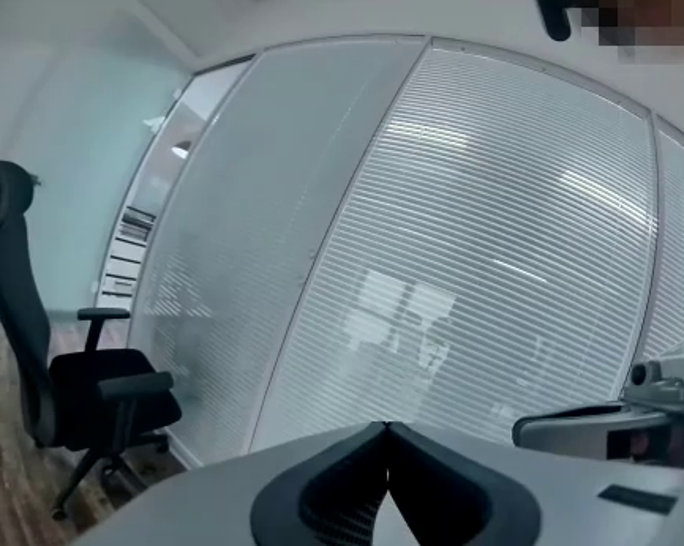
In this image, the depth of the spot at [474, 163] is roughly 0.711 meters.
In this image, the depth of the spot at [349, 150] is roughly 0.901 meters.
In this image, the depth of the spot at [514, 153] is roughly 0.667 meters.
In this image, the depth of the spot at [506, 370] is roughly 0.536 meters.
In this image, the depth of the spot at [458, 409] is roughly 0.557 meters.
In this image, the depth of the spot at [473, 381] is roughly 0.564 meters.
